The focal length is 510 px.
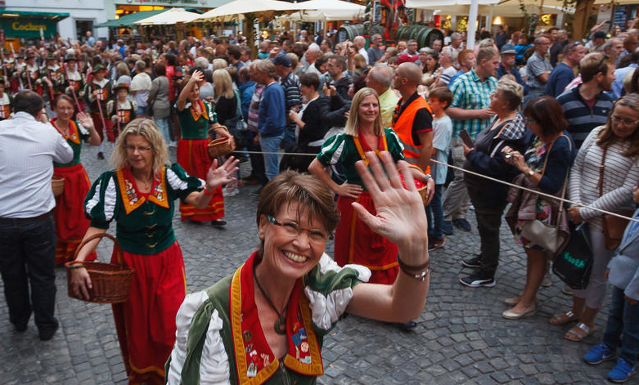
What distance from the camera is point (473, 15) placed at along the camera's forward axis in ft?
33.2

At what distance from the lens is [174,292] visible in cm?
357

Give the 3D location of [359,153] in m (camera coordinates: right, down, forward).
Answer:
(0.34, -0.34, 4.52)

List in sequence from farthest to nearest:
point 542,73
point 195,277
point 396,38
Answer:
point 396,38
point 542,73
point 195,277

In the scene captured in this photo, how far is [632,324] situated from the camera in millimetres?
3938

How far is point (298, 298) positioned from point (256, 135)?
6.98m

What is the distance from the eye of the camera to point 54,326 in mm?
4364

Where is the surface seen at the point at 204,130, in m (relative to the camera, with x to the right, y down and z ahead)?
(-1.65, -0.89, 7.27)

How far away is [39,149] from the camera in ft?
13.5

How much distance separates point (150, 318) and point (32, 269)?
1.43 meters

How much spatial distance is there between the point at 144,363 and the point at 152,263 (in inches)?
29.0

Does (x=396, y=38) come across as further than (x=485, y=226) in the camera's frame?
Yes

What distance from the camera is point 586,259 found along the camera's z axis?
14.0 ft

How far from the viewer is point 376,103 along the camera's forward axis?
4.42 m

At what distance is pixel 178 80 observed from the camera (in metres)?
9.75

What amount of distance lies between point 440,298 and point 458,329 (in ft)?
1.83

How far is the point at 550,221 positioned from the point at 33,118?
4488 millimetres

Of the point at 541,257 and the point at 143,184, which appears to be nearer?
the point at 143,184

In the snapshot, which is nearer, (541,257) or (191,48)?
(541,257)

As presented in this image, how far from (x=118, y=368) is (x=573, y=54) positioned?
715 centimetres

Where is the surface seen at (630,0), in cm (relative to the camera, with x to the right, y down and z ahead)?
(835, -518, 1450)

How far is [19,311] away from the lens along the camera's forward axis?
171 inches

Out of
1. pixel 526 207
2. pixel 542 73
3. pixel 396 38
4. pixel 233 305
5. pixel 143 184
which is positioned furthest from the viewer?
pixel 396 38
